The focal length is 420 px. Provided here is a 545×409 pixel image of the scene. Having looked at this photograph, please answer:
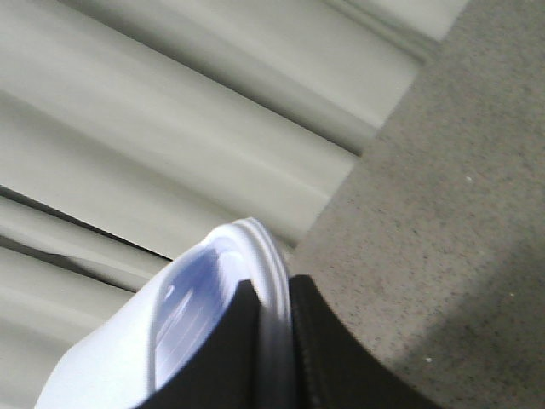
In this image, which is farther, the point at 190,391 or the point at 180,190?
the point at 180,190

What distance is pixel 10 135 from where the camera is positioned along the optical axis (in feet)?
1.723

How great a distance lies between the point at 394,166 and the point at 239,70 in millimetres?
225

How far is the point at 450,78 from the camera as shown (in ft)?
1.488

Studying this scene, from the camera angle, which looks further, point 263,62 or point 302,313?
point 263,62

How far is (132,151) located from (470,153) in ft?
1.387

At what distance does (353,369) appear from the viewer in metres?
0.070

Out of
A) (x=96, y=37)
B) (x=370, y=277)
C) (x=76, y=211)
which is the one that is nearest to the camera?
(x=370, y=277)

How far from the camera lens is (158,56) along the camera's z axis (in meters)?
0.500

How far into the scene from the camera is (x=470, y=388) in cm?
26.6

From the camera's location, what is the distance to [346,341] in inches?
3.18

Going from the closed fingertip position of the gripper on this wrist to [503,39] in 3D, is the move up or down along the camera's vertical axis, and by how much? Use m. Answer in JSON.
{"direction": "up", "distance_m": 0.182}

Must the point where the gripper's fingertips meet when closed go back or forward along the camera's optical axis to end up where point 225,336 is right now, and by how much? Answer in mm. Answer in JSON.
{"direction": "back", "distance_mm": 34}

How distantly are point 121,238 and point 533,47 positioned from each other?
1.770 feet

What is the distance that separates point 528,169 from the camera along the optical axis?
30.5cm

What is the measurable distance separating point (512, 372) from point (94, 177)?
1.647ft

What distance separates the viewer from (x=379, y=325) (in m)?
0.371

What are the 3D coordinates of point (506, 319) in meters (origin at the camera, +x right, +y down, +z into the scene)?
(0.146, 0.078, 0.266)

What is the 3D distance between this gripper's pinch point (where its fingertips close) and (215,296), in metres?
0.052

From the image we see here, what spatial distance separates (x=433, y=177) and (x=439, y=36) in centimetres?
21.5

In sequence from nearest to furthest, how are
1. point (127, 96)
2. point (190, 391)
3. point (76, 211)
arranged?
point (190, 391)
point (127, 96)
point (76, 211)

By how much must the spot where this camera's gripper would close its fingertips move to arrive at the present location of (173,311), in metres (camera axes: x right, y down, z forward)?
(-0.042, 0.015, 0.051)

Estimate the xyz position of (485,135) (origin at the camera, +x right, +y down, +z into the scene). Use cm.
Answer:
(18.1, -5.2, 36.2)

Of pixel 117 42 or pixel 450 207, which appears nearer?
pixel 450 207

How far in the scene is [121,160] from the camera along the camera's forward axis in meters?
0.571

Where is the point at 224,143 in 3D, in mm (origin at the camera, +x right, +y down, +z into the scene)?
(-67, -69, 547)

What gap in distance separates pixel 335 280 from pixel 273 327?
1.299 feet
